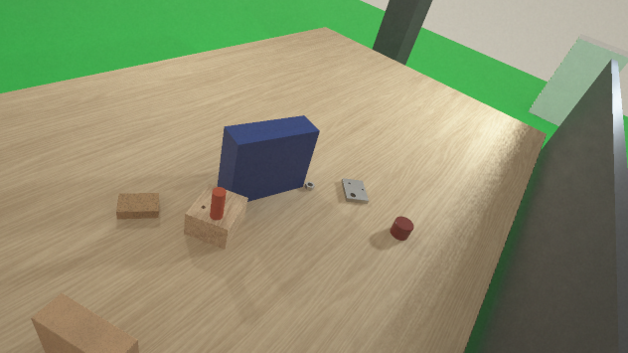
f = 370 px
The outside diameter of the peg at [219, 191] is 2 centimeters.
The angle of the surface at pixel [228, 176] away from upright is 0 deg.
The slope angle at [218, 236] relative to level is 90 deg.
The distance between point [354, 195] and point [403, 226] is 14 centimeters.
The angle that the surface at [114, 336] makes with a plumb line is 90 deg.
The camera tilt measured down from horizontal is 38 deg.
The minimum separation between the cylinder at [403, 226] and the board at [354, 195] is 8 centimeters.
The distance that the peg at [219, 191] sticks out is 6 centimeters.
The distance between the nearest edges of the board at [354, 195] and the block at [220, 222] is 24 centimeters.
